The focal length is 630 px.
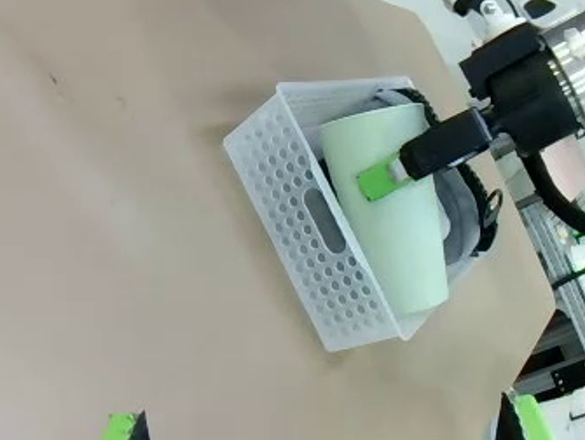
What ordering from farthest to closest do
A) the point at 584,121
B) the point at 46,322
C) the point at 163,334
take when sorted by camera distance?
the point at 584,121
the point at 163,334
the point at 46,322

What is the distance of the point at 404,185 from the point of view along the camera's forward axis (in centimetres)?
46.7

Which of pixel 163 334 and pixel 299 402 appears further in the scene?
pixel 299 402

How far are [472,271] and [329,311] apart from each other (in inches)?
15.00

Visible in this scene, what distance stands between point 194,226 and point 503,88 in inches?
9.66

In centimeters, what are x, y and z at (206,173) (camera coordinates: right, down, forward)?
(-6.5, -3.5, 47.9)

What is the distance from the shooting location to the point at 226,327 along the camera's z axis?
42.7 centimetres

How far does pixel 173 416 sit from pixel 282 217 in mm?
189

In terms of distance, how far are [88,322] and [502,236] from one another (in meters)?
0.760

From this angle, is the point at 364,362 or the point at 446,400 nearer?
the point at 364,362

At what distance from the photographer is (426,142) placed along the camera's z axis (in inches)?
17.13

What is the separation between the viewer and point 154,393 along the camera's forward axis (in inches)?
14.14

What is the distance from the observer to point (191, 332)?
402 mm

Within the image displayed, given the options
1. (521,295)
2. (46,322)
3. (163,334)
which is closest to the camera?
(46,322)

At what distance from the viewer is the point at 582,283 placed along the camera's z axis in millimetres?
2119

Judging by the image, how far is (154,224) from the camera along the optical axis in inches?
16.37

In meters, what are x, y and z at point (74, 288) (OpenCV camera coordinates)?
(-0.125, 0.039, 0.347)

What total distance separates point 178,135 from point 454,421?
1.302 feet

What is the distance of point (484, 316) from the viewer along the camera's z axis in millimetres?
779

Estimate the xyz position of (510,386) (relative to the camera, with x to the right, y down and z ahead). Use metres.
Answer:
(0.282, 0.214, 0.764)

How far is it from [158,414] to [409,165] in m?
0.242

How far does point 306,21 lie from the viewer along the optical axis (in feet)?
2.385

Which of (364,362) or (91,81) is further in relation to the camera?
(364,362)
